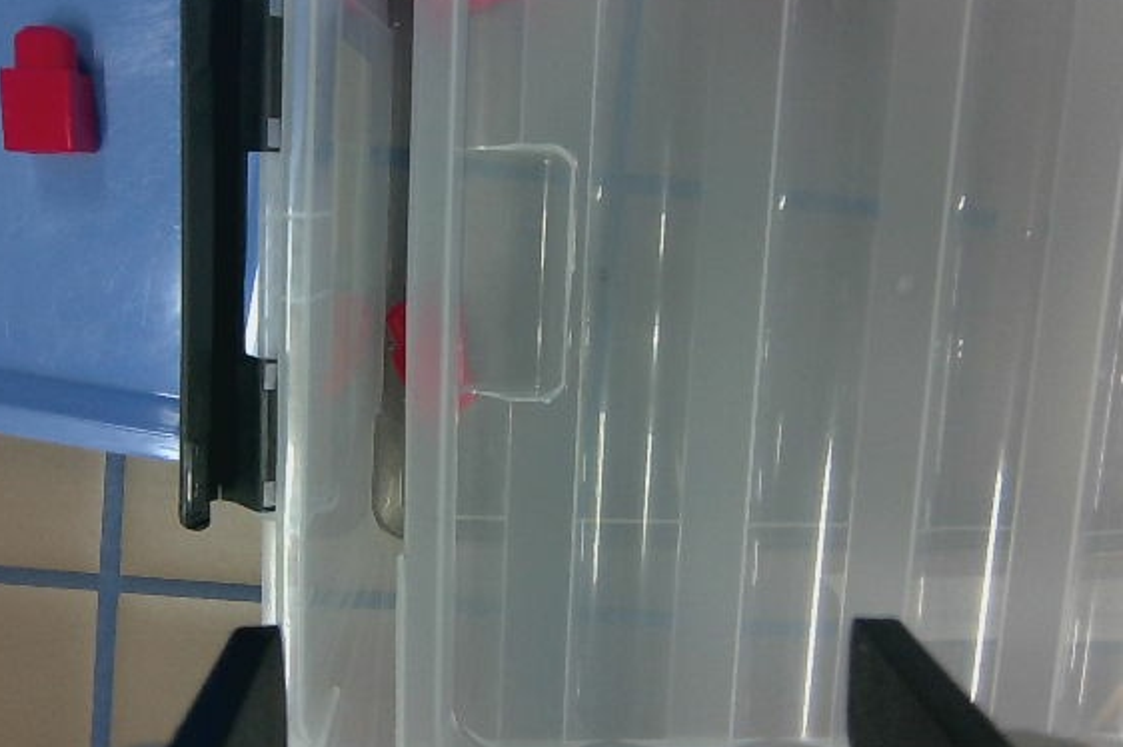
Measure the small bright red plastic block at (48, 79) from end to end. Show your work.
Real size ≈ 5.7 cm
Edge pixels: (48, 26), (48, 152)
Apparent size = 152 − 26 = 126 px
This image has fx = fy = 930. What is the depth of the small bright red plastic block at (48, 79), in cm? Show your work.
Depth = focal length × real size ÷ apparent size = 930 × 5.7 ÷ 126 = 42.1 cm
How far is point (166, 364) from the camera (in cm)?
46.4
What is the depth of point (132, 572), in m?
0.485
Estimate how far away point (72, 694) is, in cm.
49.5
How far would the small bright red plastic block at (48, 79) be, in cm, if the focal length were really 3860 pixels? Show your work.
Depth = focal length × real size ÷ apparent size = 3860 × 5.7 ÷ 126 = 174.6 cm
